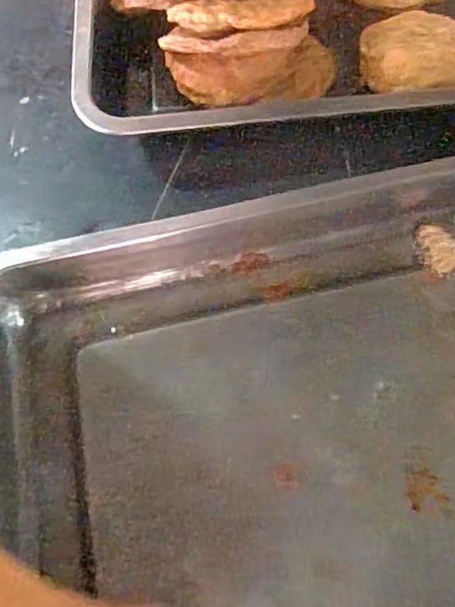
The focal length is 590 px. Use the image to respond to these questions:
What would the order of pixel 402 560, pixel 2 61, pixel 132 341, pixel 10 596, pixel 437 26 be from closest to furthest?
pixel 10 596 < pixel 402 560 < pixel 132 341 < pixel 437 26 < pixel 2 61

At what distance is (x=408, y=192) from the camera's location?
15.48 inches

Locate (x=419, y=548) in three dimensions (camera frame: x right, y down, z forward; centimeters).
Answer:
(11.0, 13.8, 34.9)

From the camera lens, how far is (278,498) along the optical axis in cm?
36.5

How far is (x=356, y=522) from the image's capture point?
1.168 ft

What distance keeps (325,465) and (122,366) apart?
14.3cm

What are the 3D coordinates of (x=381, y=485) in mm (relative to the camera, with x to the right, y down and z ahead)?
(93, 107, 362)

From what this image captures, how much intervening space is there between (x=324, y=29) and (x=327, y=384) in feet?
1.010

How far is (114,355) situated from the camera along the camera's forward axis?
399 mm

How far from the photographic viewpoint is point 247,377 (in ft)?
1.278

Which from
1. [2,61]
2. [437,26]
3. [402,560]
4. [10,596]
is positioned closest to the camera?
[10,596]

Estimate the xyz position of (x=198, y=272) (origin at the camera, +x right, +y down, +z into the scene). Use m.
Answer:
(-0.019, -0.023, 0.407)

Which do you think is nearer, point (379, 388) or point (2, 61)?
point (379, 388)

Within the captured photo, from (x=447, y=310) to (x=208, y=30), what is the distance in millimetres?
255

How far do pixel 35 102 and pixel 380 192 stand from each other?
11.69 inches

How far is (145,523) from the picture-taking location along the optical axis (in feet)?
1.205

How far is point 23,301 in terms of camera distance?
15.46 inches

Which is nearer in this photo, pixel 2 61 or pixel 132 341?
pixel 132 341

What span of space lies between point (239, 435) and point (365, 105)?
0.790ft

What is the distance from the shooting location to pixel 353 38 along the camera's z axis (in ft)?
1.537

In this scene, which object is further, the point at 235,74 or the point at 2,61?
the point at 2,61

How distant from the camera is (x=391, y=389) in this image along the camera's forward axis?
380mm

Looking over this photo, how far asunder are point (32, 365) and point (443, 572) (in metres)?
0.276
